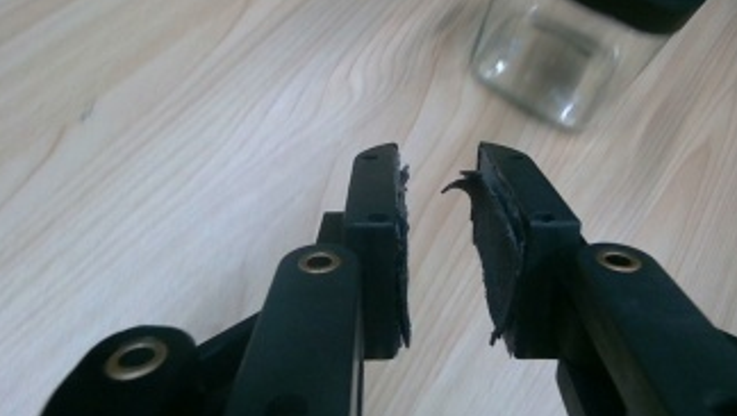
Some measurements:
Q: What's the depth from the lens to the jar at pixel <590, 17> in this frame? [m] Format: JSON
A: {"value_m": 0.184}
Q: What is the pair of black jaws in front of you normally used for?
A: They're normally used for gripping and picking up objects.
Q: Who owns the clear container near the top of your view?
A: I can't tell who owns it from what I see.
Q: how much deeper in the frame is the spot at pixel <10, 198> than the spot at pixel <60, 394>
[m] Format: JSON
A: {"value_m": 0.141}
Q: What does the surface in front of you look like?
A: It's a pale surface with a wood-grain pattern.
